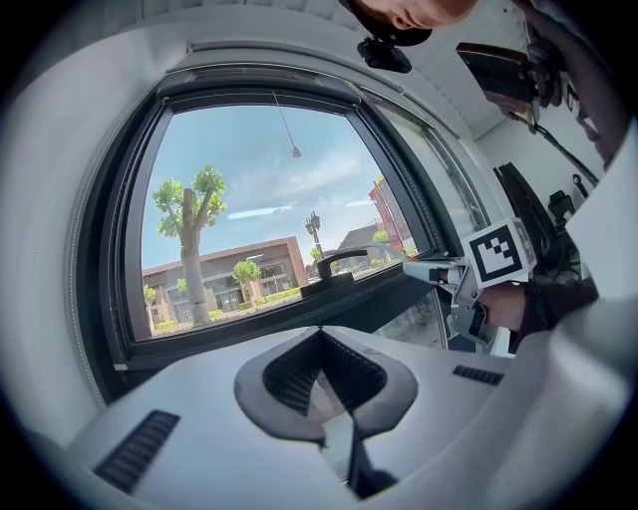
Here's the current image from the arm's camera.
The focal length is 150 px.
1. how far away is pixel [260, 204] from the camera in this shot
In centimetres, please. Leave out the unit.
37.0
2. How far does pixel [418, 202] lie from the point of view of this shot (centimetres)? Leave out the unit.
44.4
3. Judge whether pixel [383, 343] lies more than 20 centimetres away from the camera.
No.
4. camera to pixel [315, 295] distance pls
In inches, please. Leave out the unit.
10.7
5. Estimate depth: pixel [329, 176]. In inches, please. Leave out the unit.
18.4
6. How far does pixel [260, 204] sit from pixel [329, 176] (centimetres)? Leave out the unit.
24.8
